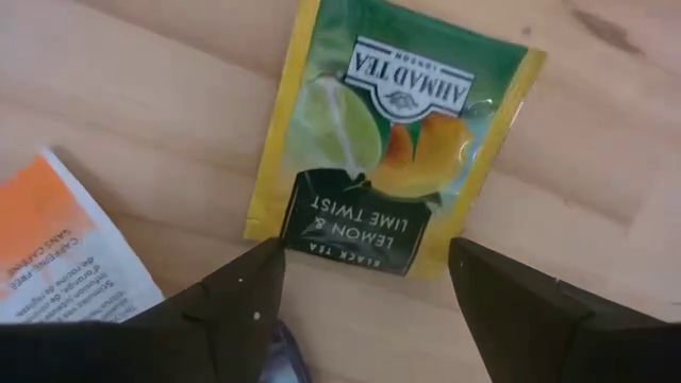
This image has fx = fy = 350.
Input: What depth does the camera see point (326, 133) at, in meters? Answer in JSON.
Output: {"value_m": 0.100}
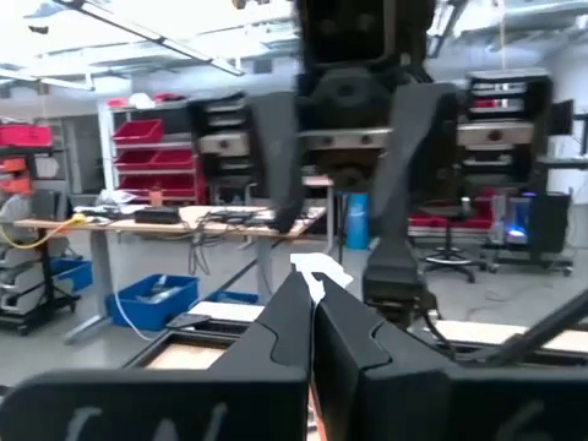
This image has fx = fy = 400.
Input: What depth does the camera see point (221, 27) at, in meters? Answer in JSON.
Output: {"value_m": 4.523}
